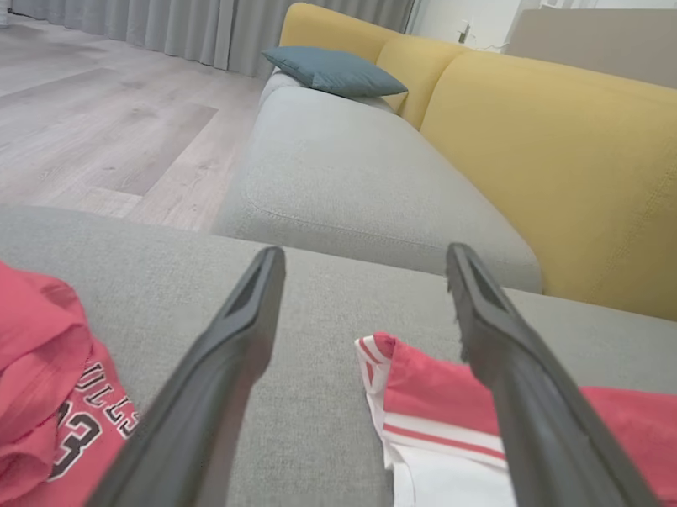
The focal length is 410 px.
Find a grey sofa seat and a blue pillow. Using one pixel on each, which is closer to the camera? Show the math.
Grey sofa seat: at (150, 274), depth ≈ 33.8 cm
Blue pillow: at (334, 72), depth ≈ 161.6 cm
Depths: 33.8 < 161.6
Closer: grey sofa seat
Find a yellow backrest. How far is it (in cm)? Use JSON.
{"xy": [637, 176], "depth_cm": 63.9}
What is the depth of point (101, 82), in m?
2.07
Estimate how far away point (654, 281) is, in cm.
67.0
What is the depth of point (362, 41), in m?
2.66
